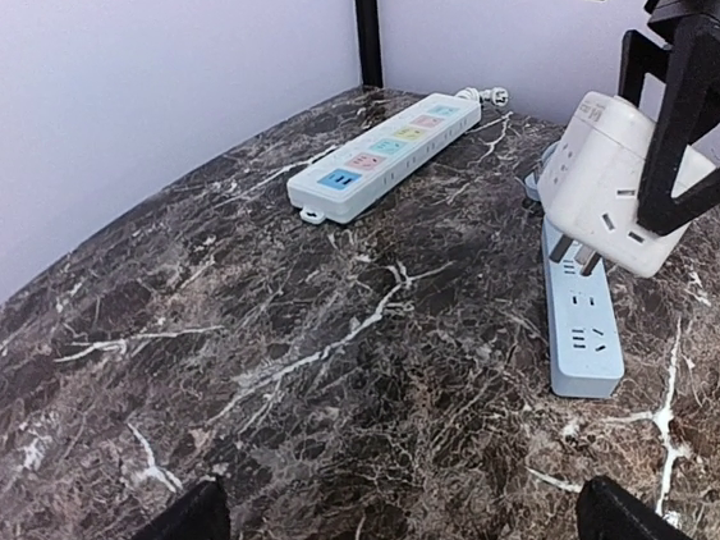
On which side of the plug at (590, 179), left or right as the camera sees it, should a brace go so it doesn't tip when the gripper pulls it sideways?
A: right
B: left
B
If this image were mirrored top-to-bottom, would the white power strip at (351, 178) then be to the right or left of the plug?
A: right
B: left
B
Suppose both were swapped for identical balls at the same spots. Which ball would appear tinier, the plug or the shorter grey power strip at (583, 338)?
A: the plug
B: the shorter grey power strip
B
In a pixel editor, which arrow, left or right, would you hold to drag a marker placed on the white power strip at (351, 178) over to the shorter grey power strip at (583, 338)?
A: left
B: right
B
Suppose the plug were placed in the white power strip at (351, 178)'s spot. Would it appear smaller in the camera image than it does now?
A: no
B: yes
B
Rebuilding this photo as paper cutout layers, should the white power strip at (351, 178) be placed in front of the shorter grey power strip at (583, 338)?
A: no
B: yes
A
